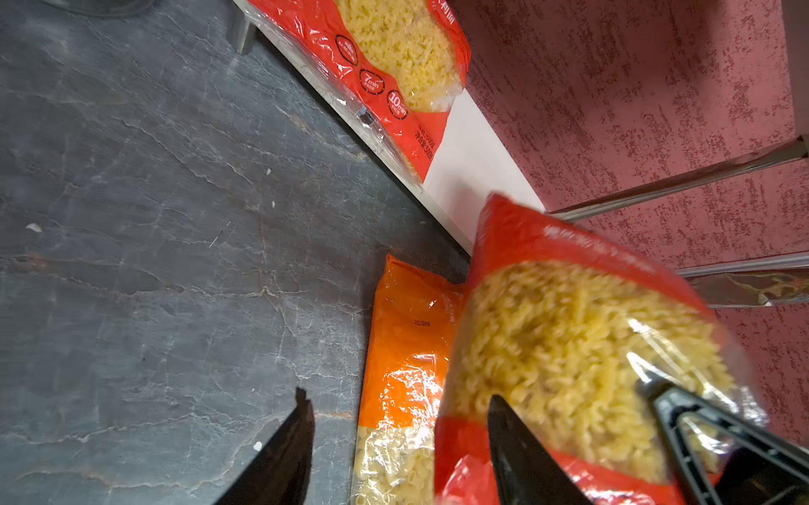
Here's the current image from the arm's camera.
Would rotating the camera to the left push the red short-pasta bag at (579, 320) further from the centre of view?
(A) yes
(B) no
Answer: A
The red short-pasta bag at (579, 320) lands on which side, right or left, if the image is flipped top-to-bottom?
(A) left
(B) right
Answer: B
